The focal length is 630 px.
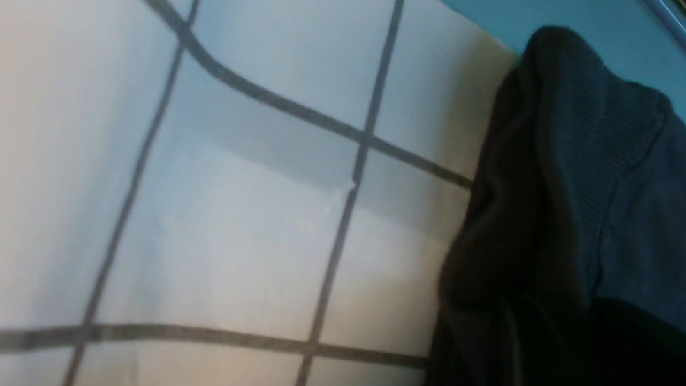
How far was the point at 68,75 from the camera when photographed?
2.49 inches

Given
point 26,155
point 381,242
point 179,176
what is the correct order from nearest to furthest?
point 26,155, point 179,176, point 381,242

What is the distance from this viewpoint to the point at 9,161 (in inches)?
2.39

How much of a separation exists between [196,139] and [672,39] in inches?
6.43

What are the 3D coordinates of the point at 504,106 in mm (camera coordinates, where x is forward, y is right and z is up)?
(123, 31, 17)

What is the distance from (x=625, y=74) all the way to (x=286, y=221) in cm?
11.8

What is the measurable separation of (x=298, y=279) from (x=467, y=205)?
41 mm

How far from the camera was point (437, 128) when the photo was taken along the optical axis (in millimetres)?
118

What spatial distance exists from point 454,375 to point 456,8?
71 millimetres

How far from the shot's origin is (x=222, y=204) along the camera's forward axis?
89 mm

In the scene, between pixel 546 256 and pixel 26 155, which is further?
pixel 546 256

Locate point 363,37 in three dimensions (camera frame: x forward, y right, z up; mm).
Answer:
(105, 3, 26)

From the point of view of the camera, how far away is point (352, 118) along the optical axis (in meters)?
0.10

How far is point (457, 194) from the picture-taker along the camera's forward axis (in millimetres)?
120

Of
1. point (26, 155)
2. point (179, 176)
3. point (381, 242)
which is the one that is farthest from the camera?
point (381, 242)

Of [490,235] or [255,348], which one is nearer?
[255,348]

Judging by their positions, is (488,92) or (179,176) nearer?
(179,176)

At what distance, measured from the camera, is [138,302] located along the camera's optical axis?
8.1 centimetres

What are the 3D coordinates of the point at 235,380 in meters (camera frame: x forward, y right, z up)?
(0.092, -0.016, -0.027)

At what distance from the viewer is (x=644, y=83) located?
177 millimetres

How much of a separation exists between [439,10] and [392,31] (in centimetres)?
1.4

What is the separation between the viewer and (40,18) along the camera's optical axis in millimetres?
61
